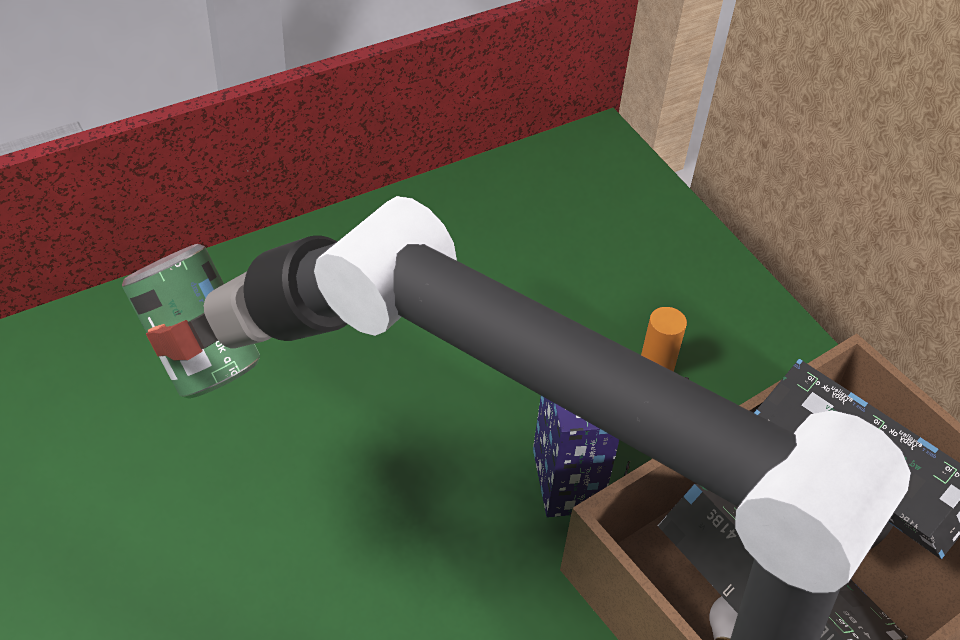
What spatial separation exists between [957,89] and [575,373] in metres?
0.964

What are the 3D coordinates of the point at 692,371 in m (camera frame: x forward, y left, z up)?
(1.480, -0.251, -0.061)

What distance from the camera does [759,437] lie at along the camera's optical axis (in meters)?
0.671

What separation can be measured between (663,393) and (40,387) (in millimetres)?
932

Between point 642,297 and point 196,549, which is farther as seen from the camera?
point 642,297

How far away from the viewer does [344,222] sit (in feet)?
5.285

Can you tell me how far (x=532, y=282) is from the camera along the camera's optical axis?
1560mm

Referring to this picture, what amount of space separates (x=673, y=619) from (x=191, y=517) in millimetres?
516

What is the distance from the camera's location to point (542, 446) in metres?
1.331

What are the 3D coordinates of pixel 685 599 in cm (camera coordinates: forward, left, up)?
(128.0, -21.0, -28.6)

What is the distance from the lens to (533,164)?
1702 millimetres

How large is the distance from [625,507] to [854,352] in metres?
0.325

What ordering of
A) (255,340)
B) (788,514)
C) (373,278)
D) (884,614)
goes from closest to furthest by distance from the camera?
1. (788,514)
2. (373,278)
3. (255,340)
4. (884,614)

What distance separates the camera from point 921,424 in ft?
4.374

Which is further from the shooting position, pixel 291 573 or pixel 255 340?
pixel 291 573

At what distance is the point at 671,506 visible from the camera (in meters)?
1.346

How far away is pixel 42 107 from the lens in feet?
8.748
